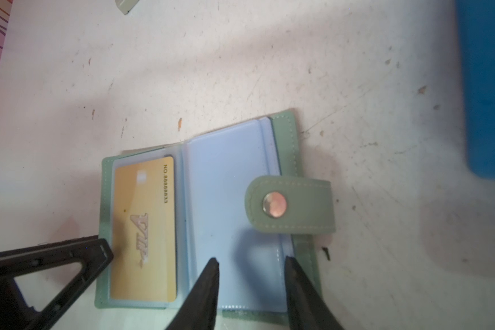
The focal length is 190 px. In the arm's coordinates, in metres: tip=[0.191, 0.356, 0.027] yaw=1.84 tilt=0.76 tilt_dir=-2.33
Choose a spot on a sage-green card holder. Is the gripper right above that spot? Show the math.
Sage-green card holder: pixel (282, 130)
Spot straight below the gripper: (254, 261)
Offset right in the image: about 0.017 m
Offset up in the image: about 0.067 m
Image right, in the arm's axes = (cos(yaw), sin(yaw)) = (cos(1.84), sin(1.84)) = (-0.266, 0.964)
Image up, in the arm's axes = (-sin(yaw), cos(yaw)) = (-0.964, -0.266)
Move = offset right * image right + offset up * image up = 0.017 * (-0.266, 0.964) + 0.067 * (-0.964, -0.266) = (-0.069, -0.001) m
Goal = tip + move = (0.191, 0.356) + (-0.069, -0.001) = (0.122, 0.355) m
Length of the move = sqrt((-0.069)^2 + (-0.001)^2) = 0.069 m
Lined up (within 0.02 m)? 0.069 >= 0.02, so no
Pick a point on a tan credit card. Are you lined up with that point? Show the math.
Tan credit card: pixel (141, 225)
Spot straight below the gripper: (254, 261)
Offset right in the image: about -0.083 m
Offset up in the image: about 0.014 m
Image right, in the arm's axes = (cos(yaw), sin(yaw)) = (cos(1.84), sin(1.84)) = (-0.266, 0.964)
Image up, in the arm's axes = (-sin(yaw), cos(yaw)) = (-0.964, -0.266)
Move = offset right * image right + offset up * image up = -0.083 * (-0.266, 0.964) + 0.014 * (-0.964, -0.266) = (0.009, -0.084) m
Goal = tip + move = (0.191, 0.356) + (0.009, -0.084) = (0.200, 0.272) m
Length of the move = sqrt(0.009^2 + (-0.084)^2) = 0.084 m
Lined up (within 0.02 m)? 0.084 >= 0.02, so no
